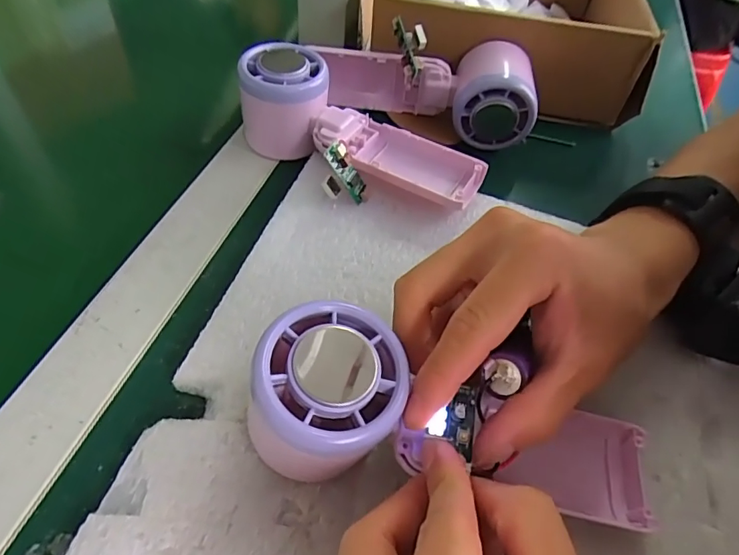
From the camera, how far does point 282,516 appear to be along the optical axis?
7.71 inches

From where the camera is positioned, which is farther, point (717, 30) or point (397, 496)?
point (717, 30)

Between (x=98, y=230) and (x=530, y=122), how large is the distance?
634 mm

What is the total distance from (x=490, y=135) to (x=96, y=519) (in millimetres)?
315

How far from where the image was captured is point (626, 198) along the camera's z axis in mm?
260

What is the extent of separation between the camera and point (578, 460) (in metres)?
0.210

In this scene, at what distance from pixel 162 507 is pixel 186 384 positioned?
5.4 cm

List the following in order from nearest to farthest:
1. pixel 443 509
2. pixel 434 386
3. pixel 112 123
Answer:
1. pixel 443 509
2. pixel 434 386
3. pixel 112 123

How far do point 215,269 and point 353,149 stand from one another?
4.51 inches

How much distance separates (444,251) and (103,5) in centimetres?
76.6

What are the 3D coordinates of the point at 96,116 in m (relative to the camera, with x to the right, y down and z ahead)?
(-0.382, -0.225, 0.697)

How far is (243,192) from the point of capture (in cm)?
31.5

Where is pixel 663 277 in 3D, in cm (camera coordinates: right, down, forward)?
(13.0, 0.0, 22.1)

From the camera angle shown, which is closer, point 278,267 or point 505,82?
point 278,267

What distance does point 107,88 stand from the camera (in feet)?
2.278

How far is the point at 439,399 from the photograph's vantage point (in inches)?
6.74

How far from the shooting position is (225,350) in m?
0.233

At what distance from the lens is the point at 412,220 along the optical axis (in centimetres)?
29.9

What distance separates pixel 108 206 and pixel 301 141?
0.524m

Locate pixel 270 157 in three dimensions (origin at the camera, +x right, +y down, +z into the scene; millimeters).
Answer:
(-67, -81, 336)

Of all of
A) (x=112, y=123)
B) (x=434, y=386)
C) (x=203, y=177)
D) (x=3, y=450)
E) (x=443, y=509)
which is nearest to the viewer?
(x=443, y=509)

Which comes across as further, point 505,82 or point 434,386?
point 505,82

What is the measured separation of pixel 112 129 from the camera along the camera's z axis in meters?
0.715
